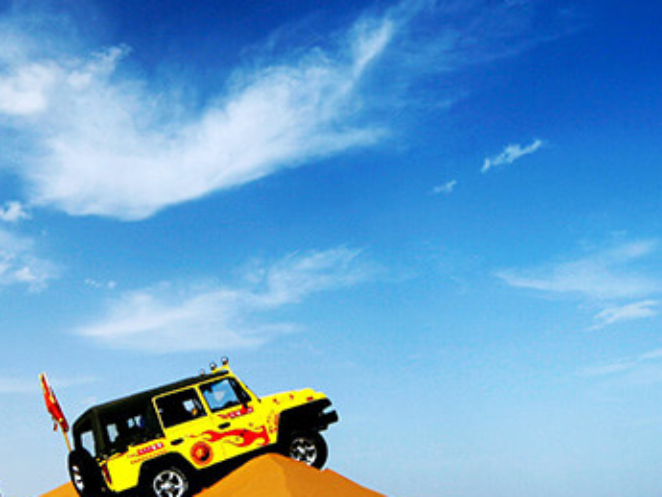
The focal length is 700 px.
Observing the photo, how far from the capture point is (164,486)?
12.6 m

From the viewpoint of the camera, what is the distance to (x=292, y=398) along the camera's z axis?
13868 mm

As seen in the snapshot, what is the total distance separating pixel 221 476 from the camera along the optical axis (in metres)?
13.0

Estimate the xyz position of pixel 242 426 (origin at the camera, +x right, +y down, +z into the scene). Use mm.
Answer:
(-1752, 3532, 13244)

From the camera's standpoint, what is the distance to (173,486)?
1270cm

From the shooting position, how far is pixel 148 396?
1290cm

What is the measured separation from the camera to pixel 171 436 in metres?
12.7

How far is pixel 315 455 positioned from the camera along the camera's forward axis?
13.8 meters

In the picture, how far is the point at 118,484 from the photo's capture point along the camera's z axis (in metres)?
12.7

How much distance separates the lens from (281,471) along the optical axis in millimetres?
10438
